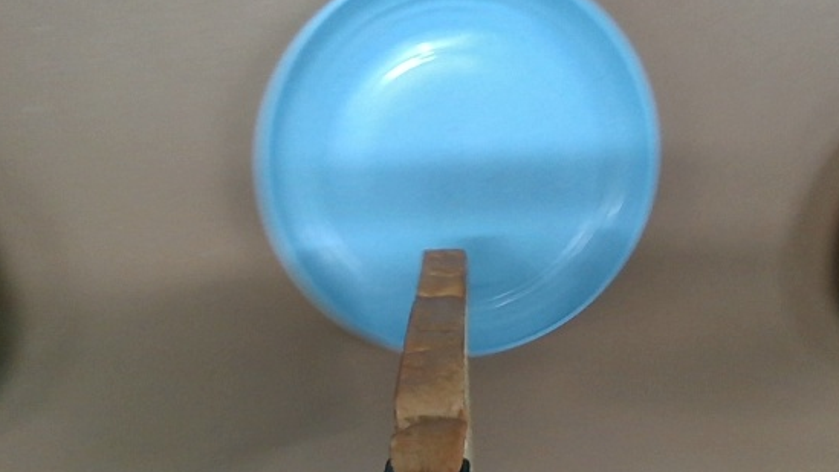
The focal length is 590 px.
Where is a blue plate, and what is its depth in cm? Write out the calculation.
Location: (463, 103)
Edge pixels: (258, 137), (655, 168)
Size in the image = √((655 − 258)² + (168 − 137)²) = 398 px
Actual size ≈ 20.4 cm
Depth = focal length × actual size / size in the image = 590 × 20.4 / 398 = 30.2 cm
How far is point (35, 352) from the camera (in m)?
0.32
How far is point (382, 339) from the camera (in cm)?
30.7
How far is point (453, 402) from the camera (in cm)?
14.4
